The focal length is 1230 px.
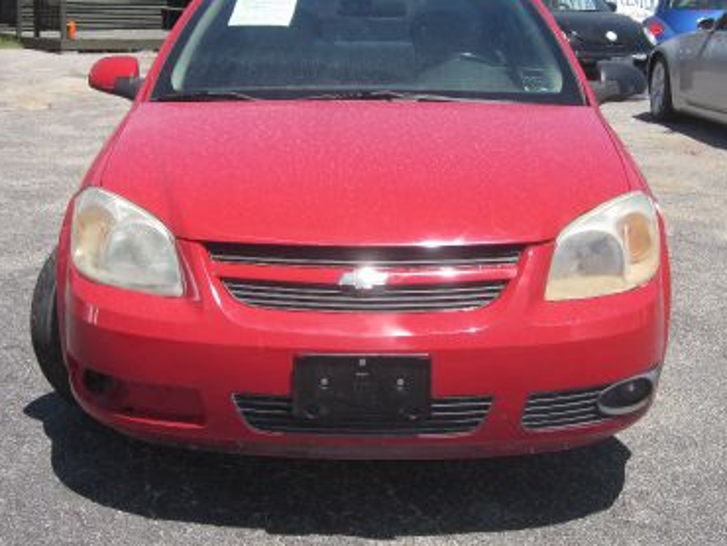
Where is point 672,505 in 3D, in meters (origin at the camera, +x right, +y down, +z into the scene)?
(0.92, 0.69, 3.68)

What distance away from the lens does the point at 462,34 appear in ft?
15.2

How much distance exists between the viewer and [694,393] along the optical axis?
4.65 metres

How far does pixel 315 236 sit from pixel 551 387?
0.74 metres

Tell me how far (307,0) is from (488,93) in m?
0.86

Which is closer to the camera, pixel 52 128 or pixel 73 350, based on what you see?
pixel 73 350

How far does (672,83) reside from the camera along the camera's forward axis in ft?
38.7

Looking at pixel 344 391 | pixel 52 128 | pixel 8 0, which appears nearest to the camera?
pixel 344 391

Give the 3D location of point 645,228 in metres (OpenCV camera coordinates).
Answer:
(0.80, -0.13, 3.51)

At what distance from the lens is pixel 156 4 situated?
83.2 ft

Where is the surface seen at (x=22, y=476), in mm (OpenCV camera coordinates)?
(-1045, 623, 3772)

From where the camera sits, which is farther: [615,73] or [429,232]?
[615,73]

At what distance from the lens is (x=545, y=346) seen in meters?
3.20

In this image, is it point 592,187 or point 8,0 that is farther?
point 8,0

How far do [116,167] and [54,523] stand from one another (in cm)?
104

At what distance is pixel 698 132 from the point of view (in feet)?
38.2

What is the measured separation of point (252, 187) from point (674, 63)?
9057 mm

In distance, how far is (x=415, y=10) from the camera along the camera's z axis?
467 centimetres

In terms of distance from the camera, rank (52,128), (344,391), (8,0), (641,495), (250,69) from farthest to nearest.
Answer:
1. (8,0)
2. (52,128)
3. (250,69)
4. (641,495)
5. (344,391)

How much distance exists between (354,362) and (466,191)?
624mm

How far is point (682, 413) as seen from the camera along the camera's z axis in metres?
4.43

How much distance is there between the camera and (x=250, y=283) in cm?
324

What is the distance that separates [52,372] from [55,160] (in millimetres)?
6013
